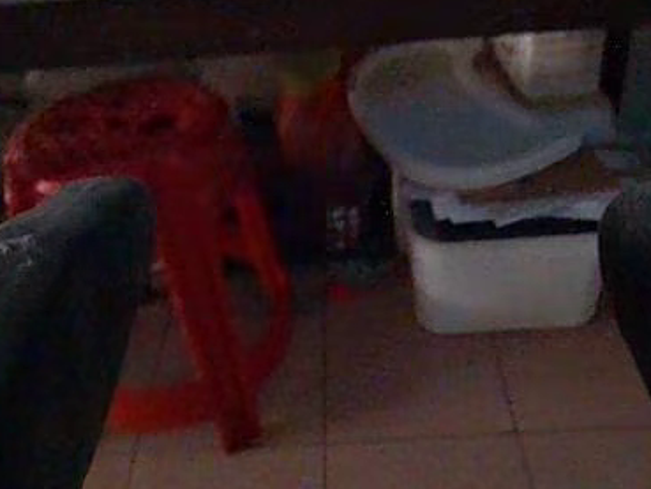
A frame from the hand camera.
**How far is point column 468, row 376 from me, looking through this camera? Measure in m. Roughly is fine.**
approx. 1.06 m

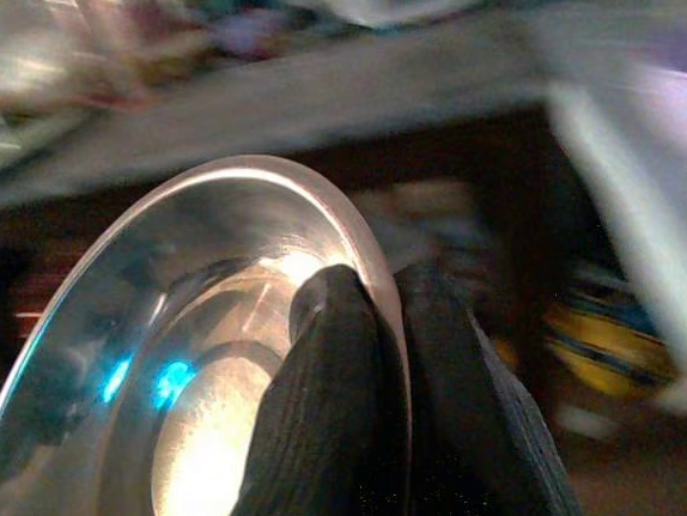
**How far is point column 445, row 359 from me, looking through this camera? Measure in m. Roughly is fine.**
approx. 0.07 m

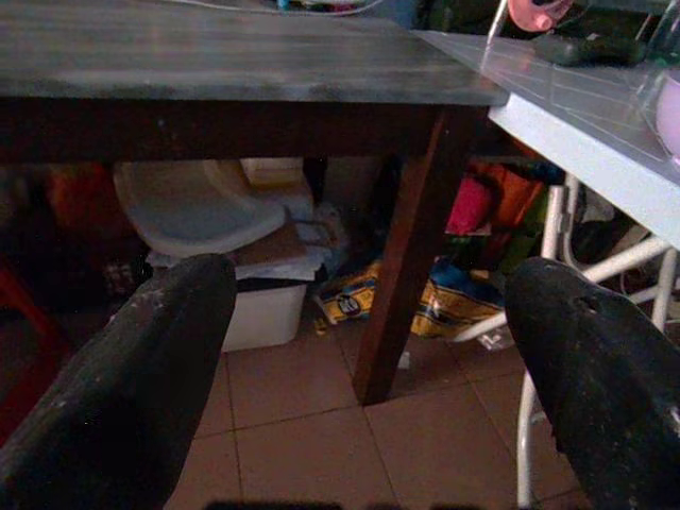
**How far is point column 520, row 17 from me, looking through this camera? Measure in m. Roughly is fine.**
approx. 0.73 m

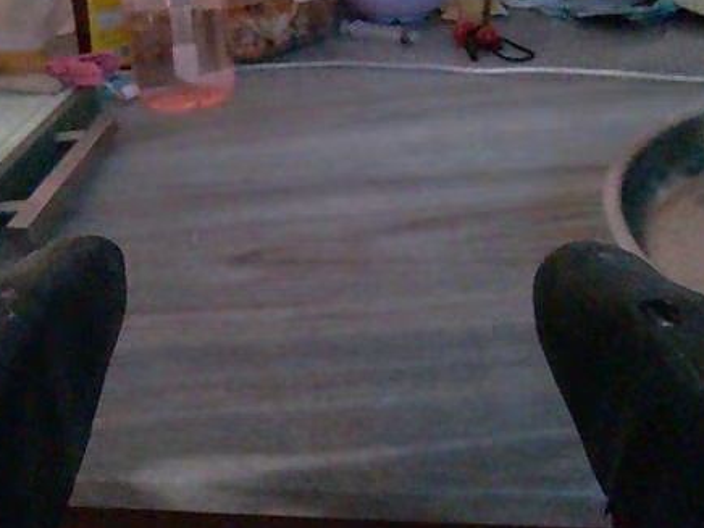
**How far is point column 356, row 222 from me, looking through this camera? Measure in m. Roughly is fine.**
approx. 0.30 m

